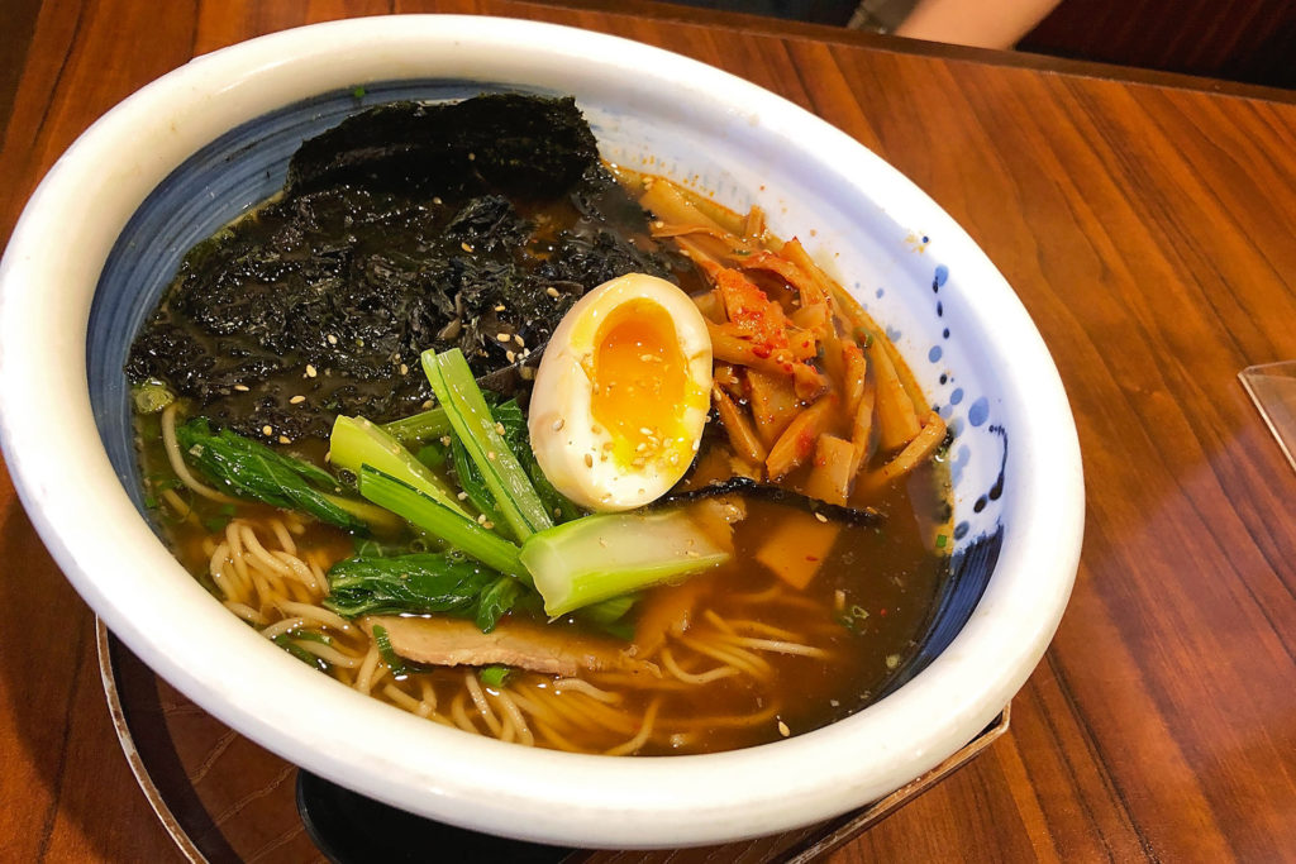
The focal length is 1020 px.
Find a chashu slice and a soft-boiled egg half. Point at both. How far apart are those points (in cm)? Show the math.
Chashu slice: at (503, 647), depth ~ 21.7 cm
Soft-boiled egg half: at (622, 392), depth ~ 23.9 cm
Difference across the image ~ 6.0 cm
Depth difference = 23.9 - 21.7 = 2.2 cm
Distance = sqrt(difference across the image**2 + depth difference**2) = sqrt(6.0**2 + 2.2**2) = 6.4 cm
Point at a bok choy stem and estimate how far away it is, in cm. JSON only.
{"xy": [615, 557], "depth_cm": 22.4}
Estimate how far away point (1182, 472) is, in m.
0.307
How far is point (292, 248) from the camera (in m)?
0.262
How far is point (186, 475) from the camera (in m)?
0.223
